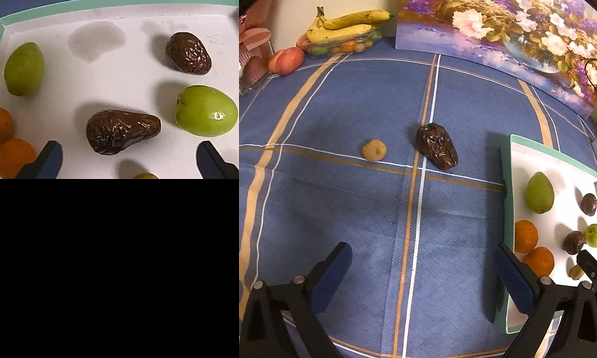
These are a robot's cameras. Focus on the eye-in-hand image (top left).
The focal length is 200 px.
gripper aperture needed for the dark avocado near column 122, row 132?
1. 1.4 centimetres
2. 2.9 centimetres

2.

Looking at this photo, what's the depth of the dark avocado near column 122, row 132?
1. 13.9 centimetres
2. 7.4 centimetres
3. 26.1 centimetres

1.

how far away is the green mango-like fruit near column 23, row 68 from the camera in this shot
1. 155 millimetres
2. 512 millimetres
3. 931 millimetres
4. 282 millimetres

1.

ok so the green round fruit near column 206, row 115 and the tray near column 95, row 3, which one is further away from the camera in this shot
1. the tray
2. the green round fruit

1.

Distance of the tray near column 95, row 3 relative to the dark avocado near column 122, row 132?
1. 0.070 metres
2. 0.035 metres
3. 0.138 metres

3.

